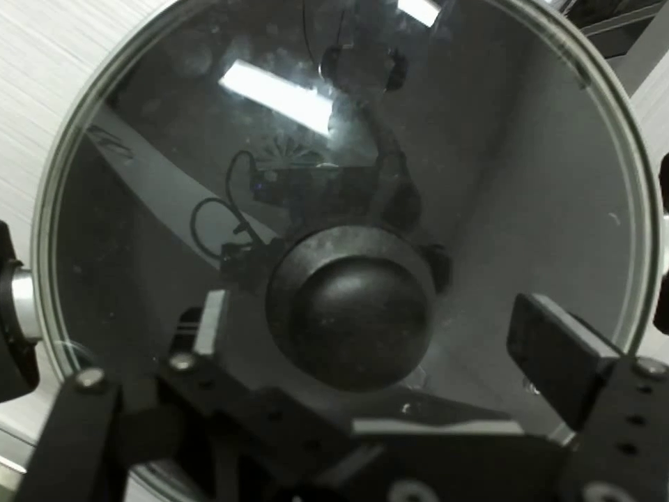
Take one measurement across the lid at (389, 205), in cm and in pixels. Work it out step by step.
Actual size ≈ 23.6 cm
Edge pixels: (47, 177), (656, 228)
Size in pixels = √((656 − 47)² + (228 − 177)²) = 611 px
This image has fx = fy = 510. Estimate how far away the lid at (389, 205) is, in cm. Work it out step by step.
Distance from the camera = focal length × actual size ÷ size in pixels = 510 × 23.6 ÷ 611 = 19.7 cm
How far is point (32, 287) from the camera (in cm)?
22.9
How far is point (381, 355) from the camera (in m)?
0.171
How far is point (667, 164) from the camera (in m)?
0.206
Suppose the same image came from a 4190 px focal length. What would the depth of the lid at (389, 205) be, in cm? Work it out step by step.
Distance from the camera = focal length × actual size ÷ size in pixels = 4190 × 23.6 ÷ 611 = 161.8 cm
